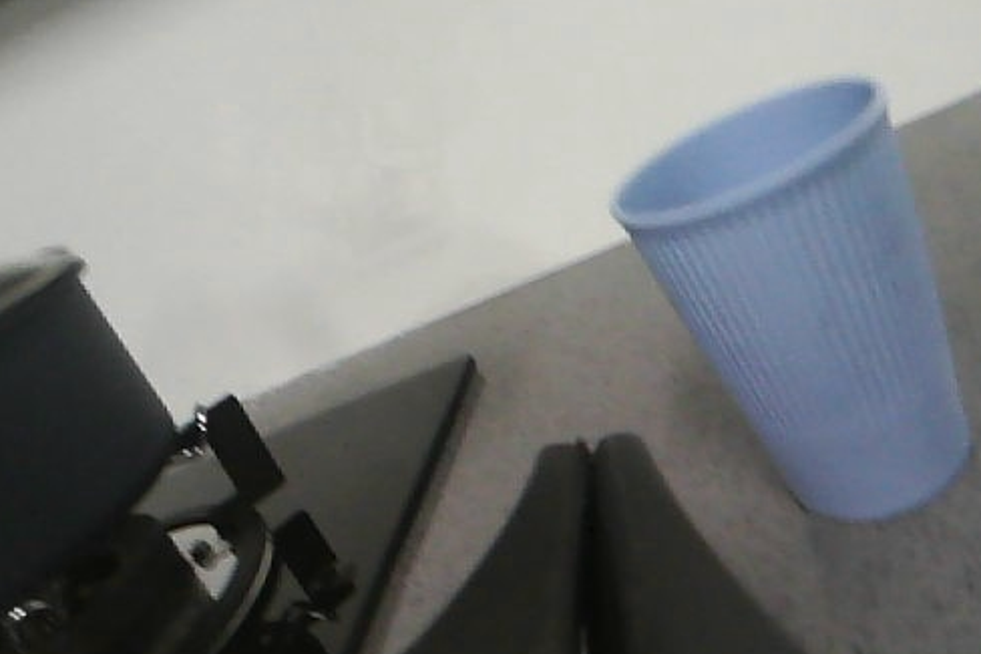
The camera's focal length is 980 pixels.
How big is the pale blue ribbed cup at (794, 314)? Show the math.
True span ≈ 12.5 cm
Opposite edges: (737, 112), (852, 517)
Span in pixels = √((852 − 737)² + (517 − 112)²) = 421 px
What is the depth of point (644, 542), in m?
0.082
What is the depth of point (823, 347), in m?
0.256
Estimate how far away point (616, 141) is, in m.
0.600
